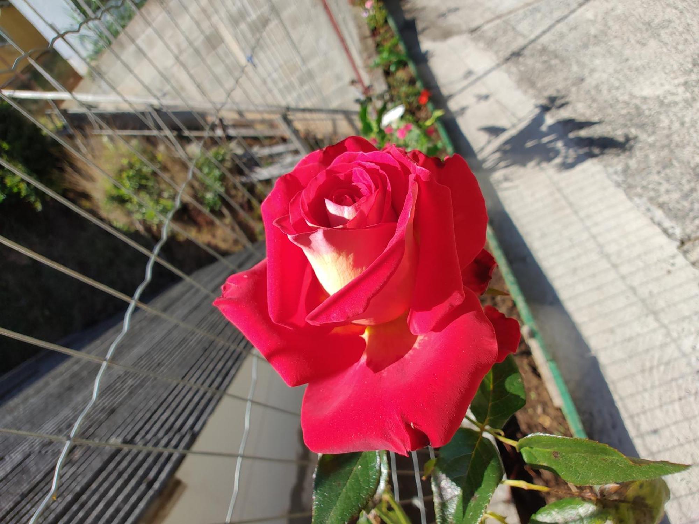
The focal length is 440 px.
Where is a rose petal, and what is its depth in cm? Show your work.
Position in the image: (403, 390)
Opposite edges: (307, 443), (494, 339)
Size in pixels = √((494 − 307)² + (443 − 339)²) = 214 px
Physical size ≈ 6.8 cm
Distance = focal length × physical size ÷ size in pixels = 440 × 6.8 ÷ 214 = 14.0 cm
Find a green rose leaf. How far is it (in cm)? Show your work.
Position in the image: (588, 461)
Opposite edges: (517, 448), (687, 466)
Size in pixels = √((687 − 517)² + (466 − 448)²) = 171 px
Physical size ≈ 6.3 cm
Distance = focal length × physical size ÷ size in pixels = 440 × 6.3 ÷ 171 = 16.2 cm
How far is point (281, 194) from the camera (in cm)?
16.7
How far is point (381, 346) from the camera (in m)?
0.165
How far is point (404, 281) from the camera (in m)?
0.151
